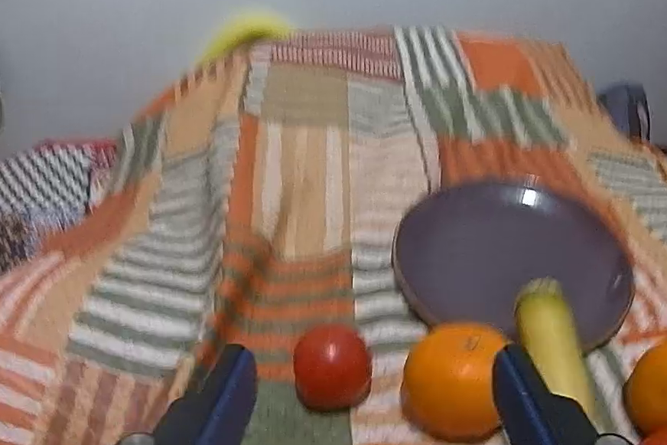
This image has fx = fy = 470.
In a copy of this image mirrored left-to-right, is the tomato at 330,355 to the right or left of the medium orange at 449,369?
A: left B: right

B: right

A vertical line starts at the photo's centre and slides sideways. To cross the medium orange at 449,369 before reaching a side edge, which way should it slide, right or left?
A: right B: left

A: right

